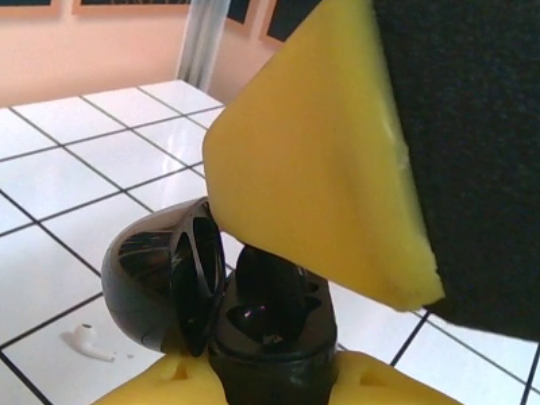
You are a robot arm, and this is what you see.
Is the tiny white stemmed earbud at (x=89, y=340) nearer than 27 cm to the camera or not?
no
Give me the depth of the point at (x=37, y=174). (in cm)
about 51.3 cm
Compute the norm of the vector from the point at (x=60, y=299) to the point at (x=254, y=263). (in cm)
about 33.8 cm
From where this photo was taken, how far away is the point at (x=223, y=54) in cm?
about 84.8 cm
